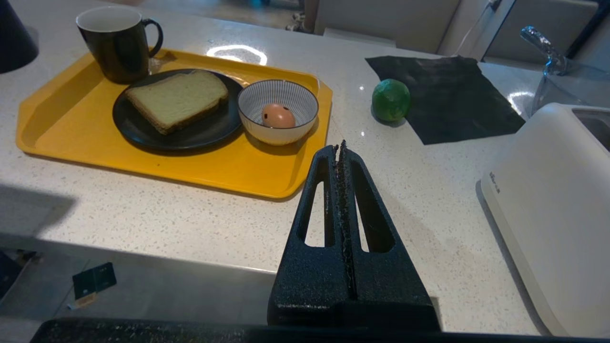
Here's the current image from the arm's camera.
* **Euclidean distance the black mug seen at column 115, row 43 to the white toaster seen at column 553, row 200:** 24.3 inches
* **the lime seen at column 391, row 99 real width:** 2.5 inches
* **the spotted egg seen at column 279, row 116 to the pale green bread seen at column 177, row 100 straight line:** 6.6 inches
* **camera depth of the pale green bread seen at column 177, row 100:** 18.7 inches
